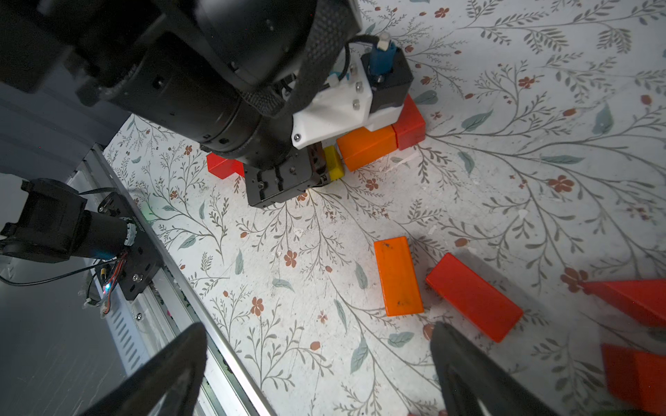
Q1. How broad is the orange block at (403, 302) in cm? Tell me briefly.
A1. Approximately 2.9 centimeters.

Q2. Range to the orange block at (403, 302) in cm? Tell me briefly.
A2. Approximately 19.2 centimeters.

